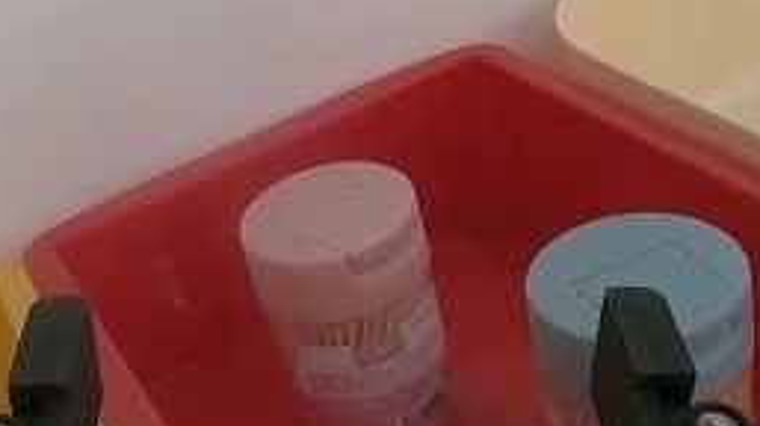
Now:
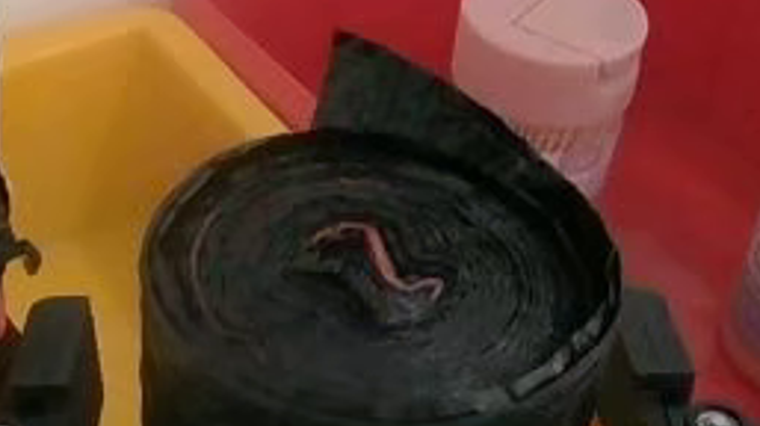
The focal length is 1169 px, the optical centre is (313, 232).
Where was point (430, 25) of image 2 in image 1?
hidden
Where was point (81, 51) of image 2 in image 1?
out of view
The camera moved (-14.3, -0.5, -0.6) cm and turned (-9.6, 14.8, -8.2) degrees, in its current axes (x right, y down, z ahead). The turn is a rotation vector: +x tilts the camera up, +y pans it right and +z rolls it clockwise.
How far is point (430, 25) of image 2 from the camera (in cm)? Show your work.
In image 1: hidden, so can't triangulate
Depth by eye ~ 39.9 cm
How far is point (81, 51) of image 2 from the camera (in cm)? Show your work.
In image 1: out of view, so can't triangulate
Depth by eye ~ 32.8 cm
